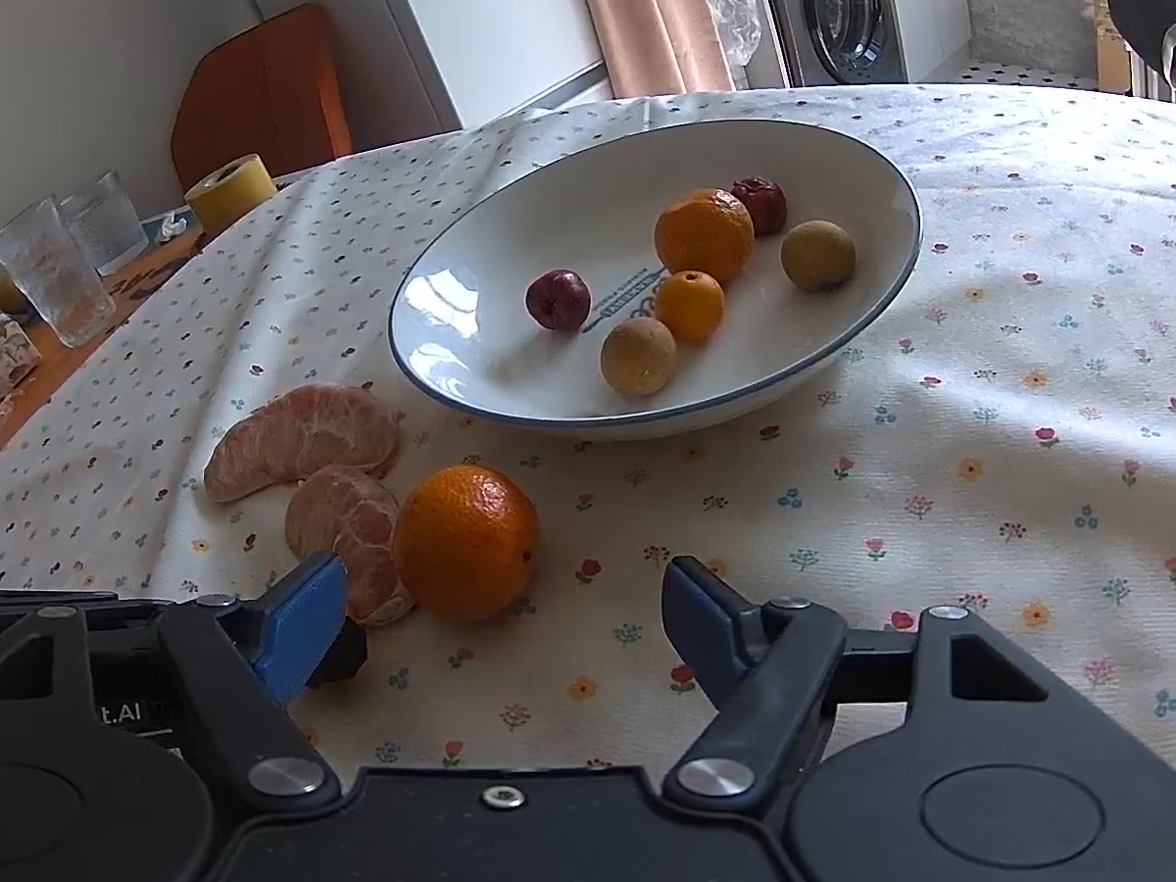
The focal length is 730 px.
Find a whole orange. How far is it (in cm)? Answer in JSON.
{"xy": [467, 532], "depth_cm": 19.0}
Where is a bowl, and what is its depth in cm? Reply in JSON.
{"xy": [467, 342], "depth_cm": 29.4}
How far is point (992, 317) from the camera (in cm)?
21.6
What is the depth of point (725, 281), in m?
0.273
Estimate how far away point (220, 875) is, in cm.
4.3
